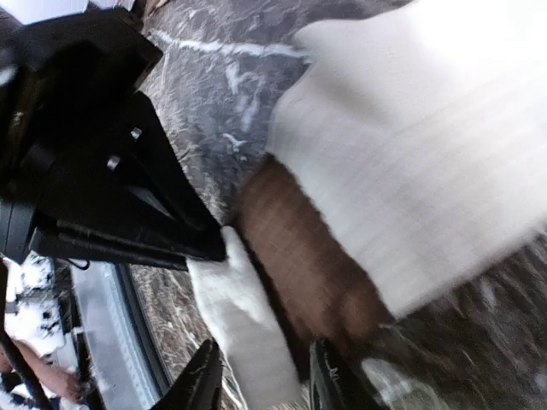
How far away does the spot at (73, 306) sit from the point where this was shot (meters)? approximately 0.658 m
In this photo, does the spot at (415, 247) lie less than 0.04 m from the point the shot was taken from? no
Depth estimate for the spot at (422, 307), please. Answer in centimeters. approximately 7.2 cm
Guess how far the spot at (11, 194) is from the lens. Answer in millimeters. approximately 69 mm
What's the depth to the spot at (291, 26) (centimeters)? approximately 11.1 cm
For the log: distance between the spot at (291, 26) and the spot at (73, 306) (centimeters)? approximately 85.0 cm
